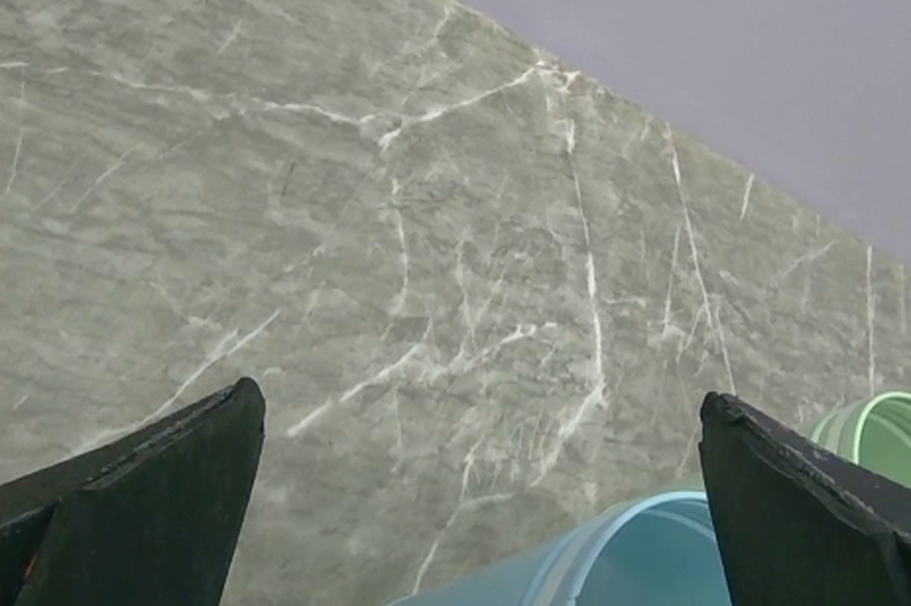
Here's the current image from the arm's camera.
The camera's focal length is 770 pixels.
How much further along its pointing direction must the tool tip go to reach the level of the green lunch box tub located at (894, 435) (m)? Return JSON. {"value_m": 0.082}
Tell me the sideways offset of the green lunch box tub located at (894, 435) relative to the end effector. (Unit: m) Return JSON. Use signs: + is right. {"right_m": 0.163}
